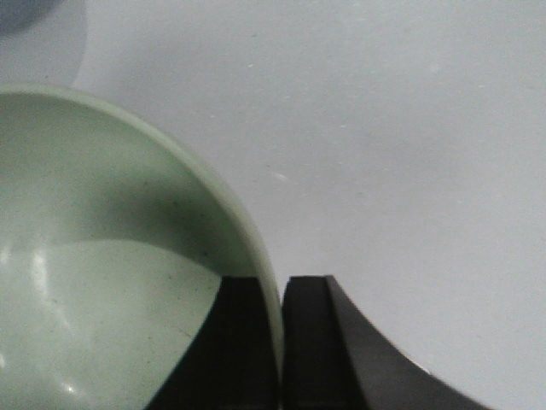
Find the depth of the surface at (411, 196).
Estimated at 233 millimetres.
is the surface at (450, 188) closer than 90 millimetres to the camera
no
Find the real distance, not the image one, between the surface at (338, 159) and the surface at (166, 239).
About 120 millimetres.
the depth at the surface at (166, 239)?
Roughly 156 millimetres.
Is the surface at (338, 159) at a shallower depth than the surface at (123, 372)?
no
